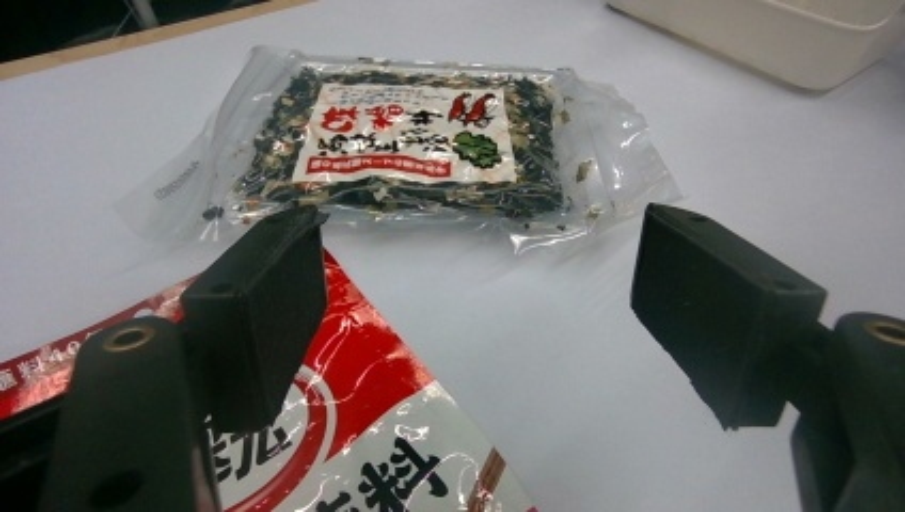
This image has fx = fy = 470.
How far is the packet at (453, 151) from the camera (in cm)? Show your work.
True size ≈ 27.4 cm
Endpoints: (193, 143), (658, 159)
Size in pixels = √((658 − 193)² + (159 − 143)²) = 465 px
Distance from the camera = focal length × true size ÷ size in pixels = 470 × 27.4 ÷ 465 = 27.7 cm
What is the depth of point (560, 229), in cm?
22.9
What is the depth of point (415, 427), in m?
0.17
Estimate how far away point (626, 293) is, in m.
0.22
